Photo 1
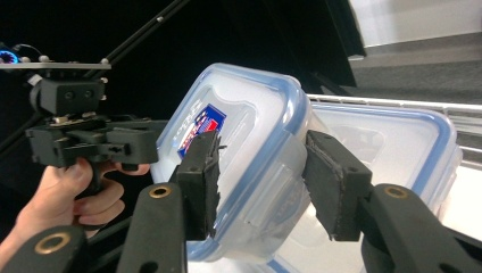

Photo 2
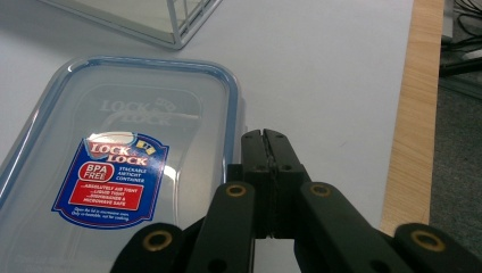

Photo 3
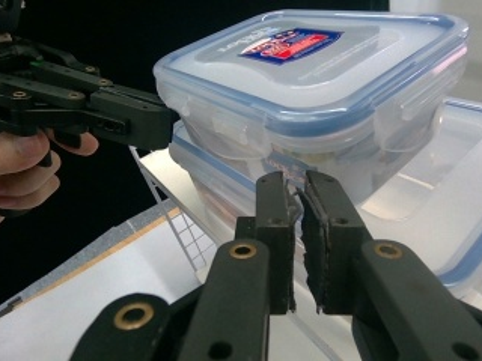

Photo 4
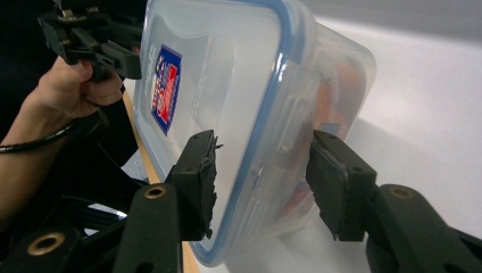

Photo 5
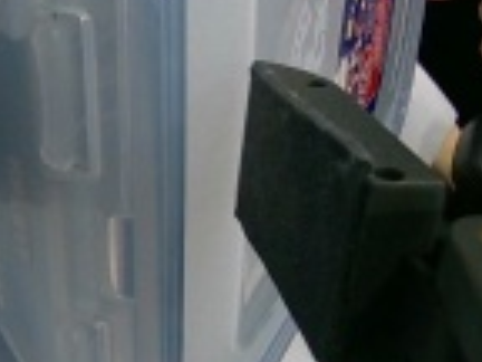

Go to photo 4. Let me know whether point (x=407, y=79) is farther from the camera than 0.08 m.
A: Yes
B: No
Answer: A
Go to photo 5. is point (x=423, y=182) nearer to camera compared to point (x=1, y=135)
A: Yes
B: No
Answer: A
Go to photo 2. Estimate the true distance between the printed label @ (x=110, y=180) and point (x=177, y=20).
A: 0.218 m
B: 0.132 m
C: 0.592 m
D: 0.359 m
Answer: B
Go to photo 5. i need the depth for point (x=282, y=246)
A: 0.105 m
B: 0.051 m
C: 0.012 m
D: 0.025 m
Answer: A
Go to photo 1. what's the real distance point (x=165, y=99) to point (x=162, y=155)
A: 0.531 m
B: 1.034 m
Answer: B
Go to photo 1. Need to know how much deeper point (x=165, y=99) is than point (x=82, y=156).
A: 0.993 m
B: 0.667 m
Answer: A
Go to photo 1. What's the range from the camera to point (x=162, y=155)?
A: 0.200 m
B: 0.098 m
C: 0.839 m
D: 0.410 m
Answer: A
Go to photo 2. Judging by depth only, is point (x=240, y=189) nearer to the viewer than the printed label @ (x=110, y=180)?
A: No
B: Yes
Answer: B
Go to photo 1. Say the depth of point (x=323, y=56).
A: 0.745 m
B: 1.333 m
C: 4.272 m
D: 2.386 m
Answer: B
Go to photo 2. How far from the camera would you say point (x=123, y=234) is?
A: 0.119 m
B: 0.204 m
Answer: A
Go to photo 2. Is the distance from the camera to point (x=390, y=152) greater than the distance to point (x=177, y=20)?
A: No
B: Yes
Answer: A
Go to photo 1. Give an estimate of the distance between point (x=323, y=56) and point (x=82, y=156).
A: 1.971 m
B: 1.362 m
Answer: B
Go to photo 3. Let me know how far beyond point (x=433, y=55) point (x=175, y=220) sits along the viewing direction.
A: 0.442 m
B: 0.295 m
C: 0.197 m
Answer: A
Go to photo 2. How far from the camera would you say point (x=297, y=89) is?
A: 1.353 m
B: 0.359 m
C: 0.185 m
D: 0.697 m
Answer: C
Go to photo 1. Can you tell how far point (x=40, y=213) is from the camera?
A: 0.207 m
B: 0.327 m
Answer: A
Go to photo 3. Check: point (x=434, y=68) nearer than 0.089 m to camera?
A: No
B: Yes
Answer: A
